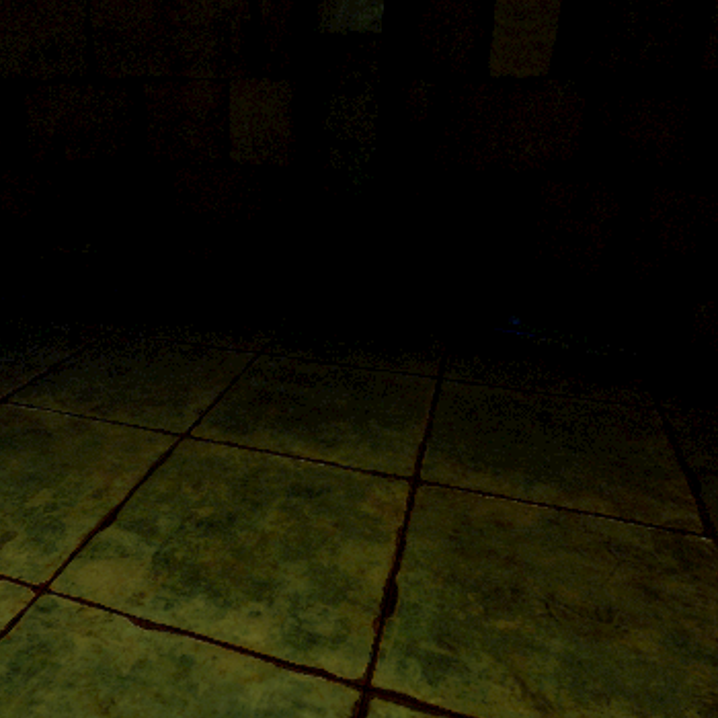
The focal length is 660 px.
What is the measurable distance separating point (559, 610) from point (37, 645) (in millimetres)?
1690

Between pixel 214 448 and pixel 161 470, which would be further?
pixel 214 448

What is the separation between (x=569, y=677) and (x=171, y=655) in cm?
118

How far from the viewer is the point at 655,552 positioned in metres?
2.71

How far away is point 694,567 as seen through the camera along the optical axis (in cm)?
266

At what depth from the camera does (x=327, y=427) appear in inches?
133

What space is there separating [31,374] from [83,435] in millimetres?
884

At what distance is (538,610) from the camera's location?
2.36 metres

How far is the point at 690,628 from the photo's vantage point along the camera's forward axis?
7.78ft

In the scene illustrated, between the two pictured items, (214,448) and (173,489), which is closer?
(173,489)

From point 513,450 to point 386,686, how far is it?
155 cm

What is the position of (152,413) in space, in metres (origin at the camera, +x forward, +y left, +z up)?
(3.36, 1.11, -0.29)

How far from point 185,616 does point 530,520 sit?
4.65 feet

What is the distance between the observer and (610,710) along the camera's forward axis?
80.2 inches

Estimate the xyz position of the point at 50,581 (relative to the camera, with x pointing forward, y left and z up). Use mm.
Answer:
(2198, 1098, -784)

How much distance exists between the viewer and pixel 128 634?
2038 mm

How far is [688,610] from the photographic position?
245cm

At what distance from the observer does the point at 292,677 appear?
1983 mm

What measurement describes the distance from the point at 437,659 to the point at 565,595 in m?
0.56

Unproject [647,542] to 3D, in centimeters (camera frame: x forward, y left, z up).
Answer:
(276, -104, -68)
